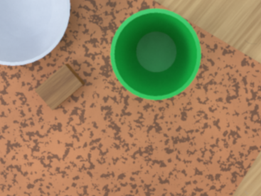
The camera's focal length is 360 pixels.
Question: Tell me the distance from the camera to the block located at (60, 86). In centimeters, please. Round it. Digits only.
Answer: 38

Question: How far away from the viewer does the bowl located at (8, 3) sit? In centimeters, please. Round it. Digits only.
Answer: 38

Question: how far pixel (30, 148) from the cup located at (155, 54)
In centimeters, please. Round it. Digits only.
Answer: 17

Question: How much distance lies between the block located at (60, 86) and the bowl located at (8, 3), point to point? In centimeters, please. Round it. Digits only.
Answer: 10

